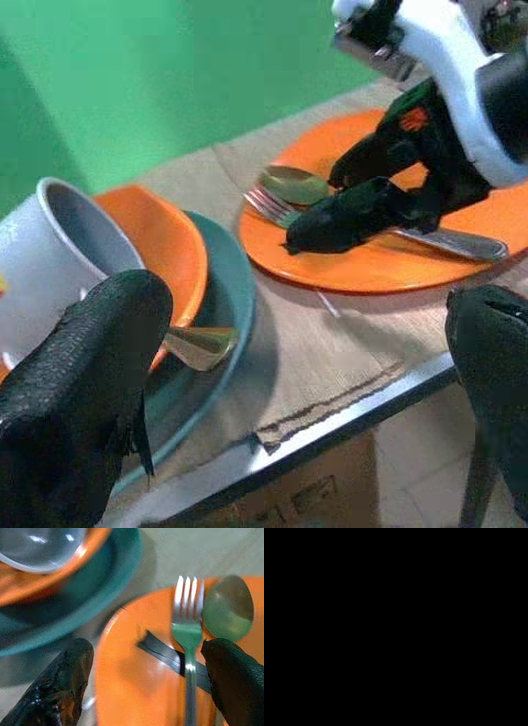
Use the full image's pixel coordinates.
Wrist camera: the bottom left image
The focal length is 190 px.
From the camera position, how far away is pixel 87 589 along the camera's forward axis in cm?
17.7

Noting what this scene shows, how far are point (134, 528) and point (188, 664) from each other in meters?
0.134

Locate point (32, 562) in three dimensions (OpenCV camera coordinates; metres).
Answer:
(-0.074, -0.048, 0.140)

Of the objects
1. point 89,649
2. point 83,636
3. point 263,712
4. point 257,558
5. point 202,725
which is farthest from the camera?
point 257,558

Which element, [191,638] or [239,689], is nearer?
[239,689]

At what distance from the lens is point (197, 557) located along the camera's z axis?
0.203 m

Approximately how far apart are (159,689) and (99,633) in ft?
0.218

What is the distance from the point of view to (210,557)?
0.203 metres

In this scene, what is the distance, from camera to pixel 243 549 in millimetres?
208

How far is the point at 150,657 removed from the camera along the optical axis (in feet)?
0.472

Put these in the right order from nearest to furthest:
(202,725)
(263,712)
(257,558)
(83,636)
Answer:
1. (263,712)
2. (202,725)
3. (83,636)
4. (257,558)

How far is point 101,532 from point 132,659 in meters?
0.093

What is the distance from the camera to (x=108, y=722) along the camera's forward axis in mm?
116

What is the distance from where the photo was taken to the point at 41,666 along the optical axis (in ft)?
0.474

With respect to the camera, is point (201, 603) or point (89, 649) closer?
point (89, 649)

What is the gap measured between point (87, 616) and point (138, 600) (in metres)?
0.048

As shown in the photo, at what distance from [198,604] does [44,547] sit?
0.134 m

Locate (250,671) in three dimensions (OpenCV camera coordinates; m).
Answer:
(0.043, 0.016, 0.067)

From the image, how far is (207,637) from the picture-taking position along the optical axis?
15.0cm

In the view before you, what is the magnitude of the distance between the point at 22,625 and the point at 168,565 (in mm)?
149

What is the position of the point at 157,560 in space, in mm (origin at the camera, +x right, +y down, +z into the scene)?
(28, -72, 202)

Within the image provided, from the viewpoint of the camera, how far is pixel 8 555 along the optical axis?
13.2 cm

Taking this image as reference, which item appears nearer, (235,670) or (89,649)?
(235,670)
